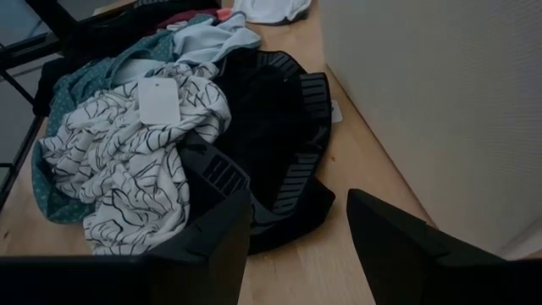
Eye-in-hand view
Input: Between the box wall located at [440, 102] and the spot at pixel [189, 201], how much farther out is the latter?
Output: 7.7 cm
Input: From this vantage point, how far off is the spot at pixel [261, 73]?
Output: 29.3 cm
Input: Estimate, in the real 3D scene, the distance from the spot at pixel [240, 252] to the box wall located at [440, 102].
Output: 13.5 cm
Input: Please tell me the depth of the spot at pixel [240, 252] as seen from the camera.
Output: 8.6 cm
Input: how far is the spot at pixel [261, 73] from the spot at pixel [187, 128] in real life
Output: 10.3 cm
Input: What is the direct line distance between the spot at pixel [189, 201] and the spot at pixel [23, 234]?
Output: 22.5 cm
Input: What's the camera depth reading for the spot at pixel [23, 234]?
Output: 30.1 cm
